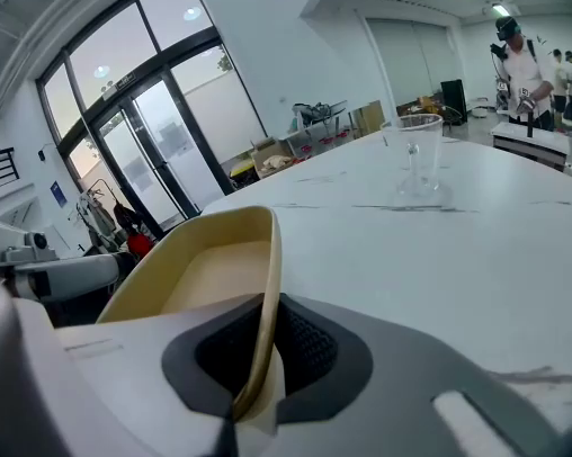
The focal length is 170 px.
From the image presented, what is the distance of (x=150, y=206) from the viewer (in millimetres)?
2475

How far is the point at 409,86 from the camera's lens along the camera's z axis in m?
2.237

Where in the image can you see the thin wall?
(200,269)

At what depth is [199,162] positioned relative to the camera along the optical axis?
2382mm

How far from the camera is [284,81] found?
1922mm

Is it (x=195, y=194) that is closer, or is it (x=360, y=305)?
(x=360, y=305)

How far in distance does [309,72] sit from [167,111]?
7.279 feet

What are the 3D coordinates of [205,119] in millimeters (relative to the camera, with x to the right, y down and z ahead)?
(-1214, -1643, 2125)

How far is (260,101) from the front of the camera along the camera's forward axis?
2.034 meters

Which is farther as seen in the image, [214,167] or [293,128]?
[214,167]

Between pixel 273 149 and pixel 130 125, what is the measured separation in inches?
92.84

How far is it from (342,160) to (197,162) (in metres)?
2.628

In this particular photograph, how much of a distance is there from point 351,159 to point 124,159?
11.045 feet

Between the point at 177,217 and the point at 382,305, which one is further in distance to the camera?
the point at 177,217

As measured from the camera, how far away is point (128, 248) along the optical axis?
6.892ft

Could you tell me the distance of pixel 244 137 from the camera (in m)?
2.398

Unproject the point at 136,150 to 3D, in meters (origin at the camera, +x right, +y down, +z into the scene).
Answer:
(-2.385, -1.222, 1.990)

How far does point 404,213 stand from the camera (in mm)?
197
